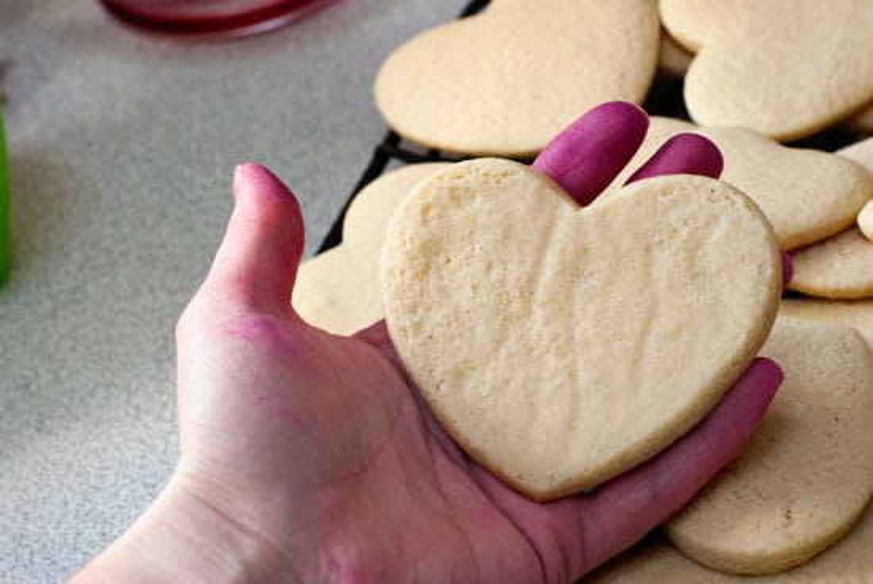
**Question:** To pick up the heart-shaped cookie at 575,315, how wide is it across in cm? Tell me briefly.
**Answer:** Around 9.0 centimeters, I'd say.

**Question:** How much distance separates the camera from the heart-shaped cookie at 575,315 in cm? Tell me briefly.
**Answer:** Looks like 39.2 centimeters.

